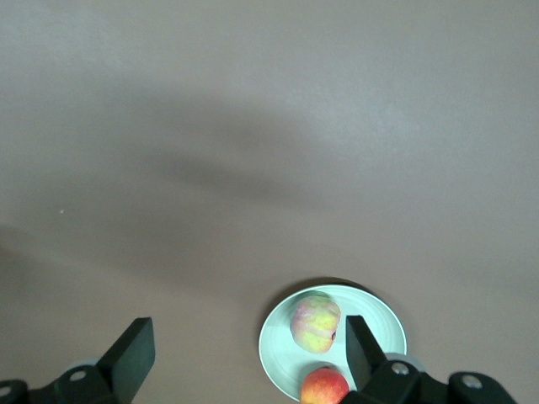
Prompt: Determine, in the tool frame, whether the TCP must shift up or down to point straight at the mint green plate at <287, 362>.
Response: down

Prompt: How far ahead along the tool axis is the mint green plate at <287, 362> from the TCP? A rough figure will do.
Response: 34 centimetres

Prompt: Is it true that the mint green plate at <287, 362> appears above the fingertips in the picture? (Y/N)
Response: N

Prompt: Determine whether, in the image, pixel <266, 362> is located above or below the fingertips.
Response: below

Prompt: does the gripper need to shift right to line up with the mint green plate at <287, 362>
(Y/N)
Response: Y

